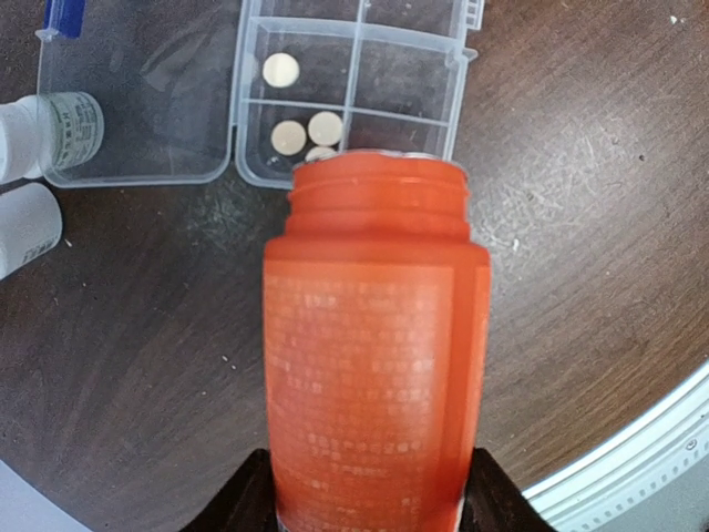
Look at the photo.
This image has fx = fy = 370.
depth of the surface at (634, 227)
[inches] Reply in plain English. The distance from the camera to the surface at (634, 227) is 5.0 inches.
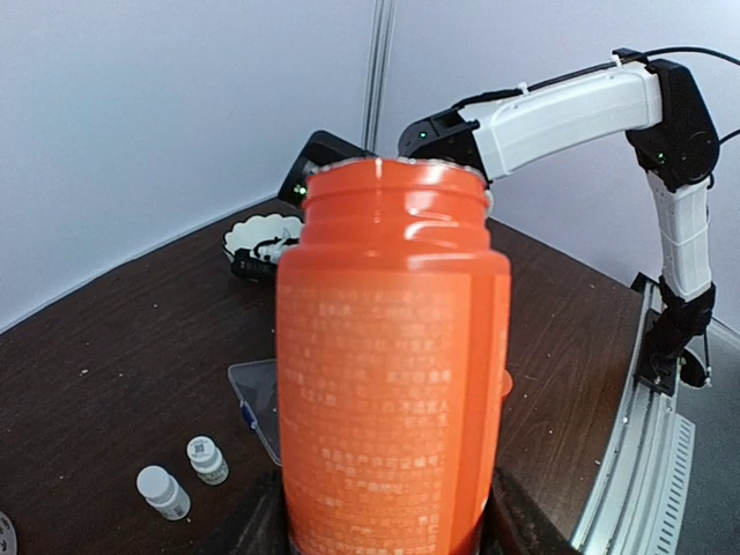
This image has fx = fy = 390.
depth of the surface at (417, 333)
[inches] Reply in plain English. The distance from the camera to the surface at (417, 333) is 2.5 inches.
